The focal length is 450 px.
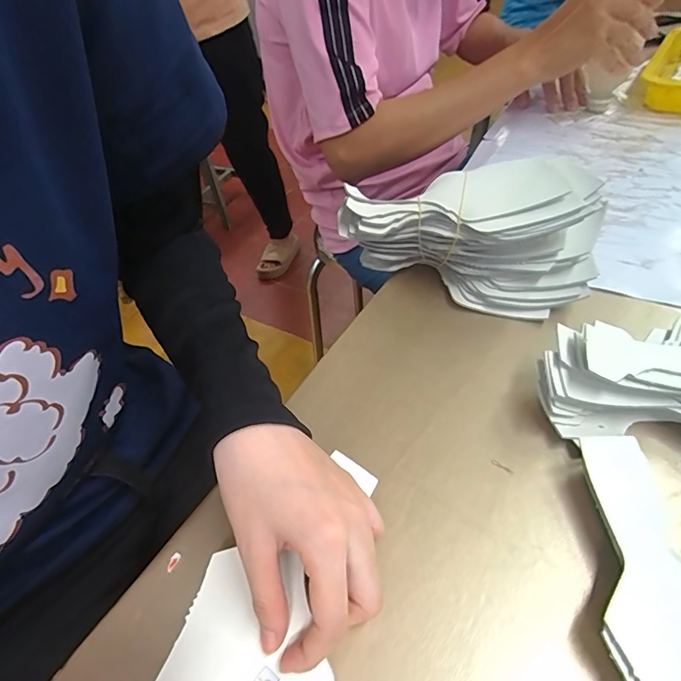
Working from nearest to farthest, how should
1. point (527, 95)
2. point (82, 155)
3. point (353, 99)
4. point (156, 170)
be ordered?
1. point (82, 155)
2. point (156, 170)
3. point (353, 99)
4. point (527, 95)

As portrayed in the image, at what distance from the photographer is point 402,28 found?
2.100ft

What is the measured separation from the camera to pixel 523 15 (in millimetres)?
1042

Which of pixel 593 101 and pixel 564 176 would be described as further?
pixel 593 101

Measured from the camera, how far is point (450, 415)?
32.3 centimetres

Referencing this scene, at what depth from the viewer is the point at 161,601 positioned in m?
0.251

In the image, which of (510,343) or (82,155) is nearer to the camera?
(82,155)

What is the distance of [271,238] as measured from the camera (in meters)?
1.549

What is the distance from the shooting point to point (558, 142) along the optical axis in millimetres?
581

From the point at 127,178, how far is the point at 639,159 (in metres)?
0.523

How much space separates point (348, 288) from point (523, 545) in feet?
3.914

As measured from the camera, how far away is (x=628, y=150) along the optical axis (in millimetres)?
528

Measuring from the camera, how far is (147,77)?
0.240 meters

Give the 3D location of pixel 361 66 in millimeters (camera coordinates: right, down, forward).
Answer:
(25, -325, 553)

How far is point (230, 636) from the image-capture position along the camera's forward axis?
0.235 metres

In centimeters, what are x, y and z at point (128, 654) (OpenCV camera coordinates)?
(-11.6, 17.1, 23.2)

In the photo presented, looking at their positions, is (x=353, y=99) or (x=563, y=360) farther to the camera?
(x=353, y=99)

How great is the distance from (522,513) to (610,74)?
22.37 inches

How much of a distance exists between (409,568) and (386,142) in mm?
504

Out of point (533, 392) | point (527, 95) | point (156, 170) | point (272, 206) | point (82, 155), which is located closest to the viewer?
point (82, 155)

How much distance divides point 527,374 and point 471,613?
171 mm

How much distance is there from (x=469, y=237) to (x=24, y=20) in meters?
0.303

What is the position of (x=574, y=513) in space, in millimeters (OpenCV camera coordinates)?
(140, 104, 268)
